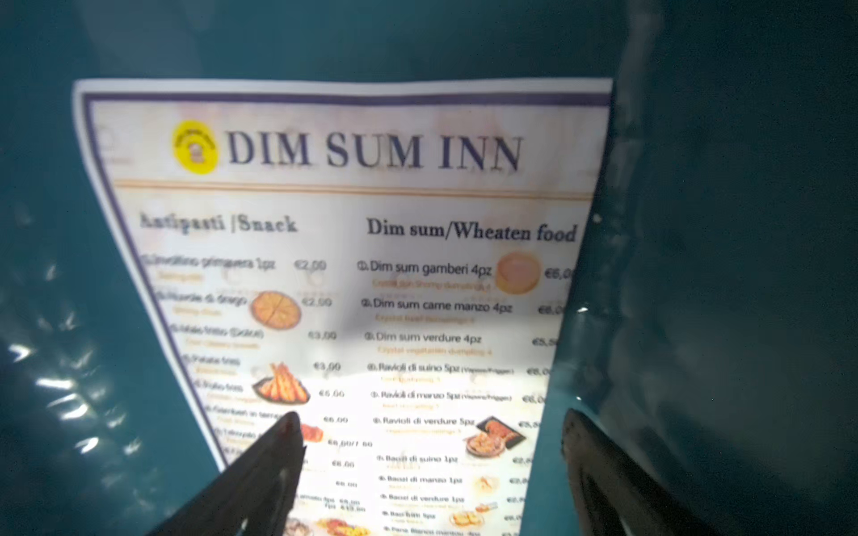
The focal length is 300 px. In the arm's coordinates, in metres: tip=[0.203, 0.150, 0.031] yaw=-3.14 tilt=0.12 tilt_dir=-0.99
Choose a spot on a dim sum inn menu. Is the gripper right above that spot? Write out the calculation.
Dim sum inn menu: pixel (346, 229)
Spot straight below the gripper: (436, 381)
Gap right in the picture ≈ -0.028 m
Gap up in the picture ≈ 0.057 m
Picture right, in the arm's axes = (cos(yaw), sin(yaw)) = (cos(-3.14), sin(-3.14)) = (-1.000, -0.002)
Picture up, in the arm's axes = (-sin(yaw), cos(yaw)) = (0.002, -1.000)
Move = gap right · picture right + gap up · picture up = -0.028 · (-1.000, -0.002) + 0.057 · (0.002, -1.000) = (0.028, -0.057) m
Target = tip + move = (0.203, 0.150) + (0.028, -0.057) = (0.231, 0.093) m
Length of the move = √(0.028² + (-0.057)²) = 0.064 m
Lined up (within 0.02 m)? 0.064 ≥ 0.02, so no
